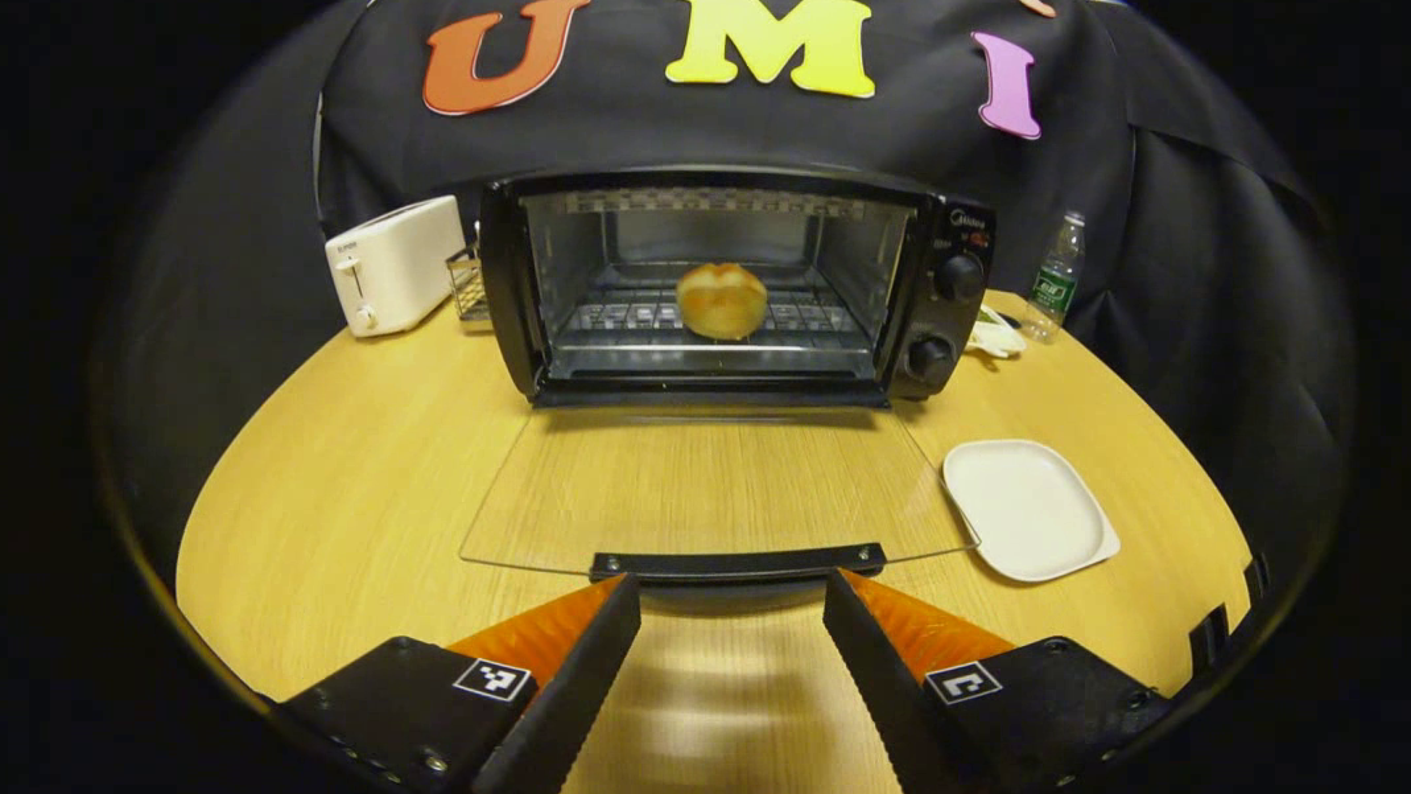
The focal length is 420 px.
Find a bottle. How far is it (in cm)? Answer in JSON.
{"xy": [1056, 276], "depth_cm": 39.6}
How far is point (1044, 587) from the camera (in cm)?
19.1
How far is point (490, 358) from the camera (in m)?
0.358
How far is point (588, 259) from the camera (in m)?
0.358
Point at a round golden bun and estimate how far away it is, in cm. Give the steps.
Pixel: (721, 300)
Edge pixels: (677, 302), (767, 302)
Size in the image = 767 - 677 = 90 px
Actual size ≈ 6.4 cm
Depth = focal length * actual size / size in the image = 420 * 6.4 / 90 = 29.9 cm
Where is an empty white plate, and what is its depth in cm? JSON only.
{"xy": [1028, 525], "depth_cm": 23.1}
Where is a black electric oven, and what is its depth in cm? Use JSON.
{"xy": [958, 301], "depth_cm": 25.1}
